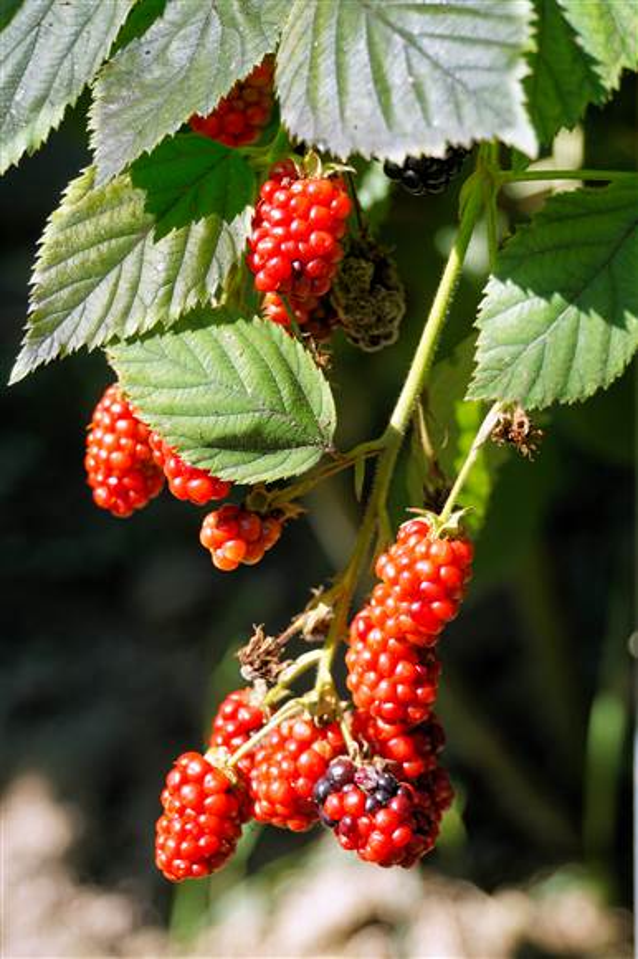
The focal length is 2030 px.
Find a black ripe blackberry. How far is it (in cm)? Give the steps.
Location: (427, 171)
Endpoints: (390, 179), (468, 152)
Apparent size = √((468 − 390)² + (179 − 152)²) = 83 px
Real size ≈ 1.5 cm
Depth = focal length × real size / apparent size = 2030 × 1.5 / 83 = 36.7 cm
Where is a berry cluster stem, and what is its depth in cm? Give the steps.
Location: (400, 432)
Endpoints: (316, 690), (480, 184)
Apparent size = √((480 − 316)² + (690 − 184)²) = 532 px
Real size ≈ 9.7 cm
Depth = focal length × real size / apparent size = 2030 × 9.7 / 532 = 37.0 cm
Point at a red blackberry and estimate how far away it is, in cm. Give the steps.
Location: (298, 233)
Endpoints: (291, 306), (304, 177)
Apparent size = √((304 − 291)² + (306 − 177)²) = 130 px
Real size ≈ 2.3 cm
Depth = focal length × real size / apparent size = 2030 × 2.3 / 130 = 35.9 cm
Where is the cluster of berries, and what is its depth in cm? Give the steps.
Location: (304, 787)
Endpoints: (162, 797), (447, 777)
Apparent size = √((447 − 162)² + (797 − 777)²) = 286 px
Real size ≈ 5.3 cm
Depth = focal length × real size / apparent size = 2030 × 5.3 / 286 = 37.6 cm
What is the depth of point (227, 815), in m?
0.388
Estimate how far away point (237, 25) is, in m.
0.353
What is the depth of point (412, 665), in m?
0.364
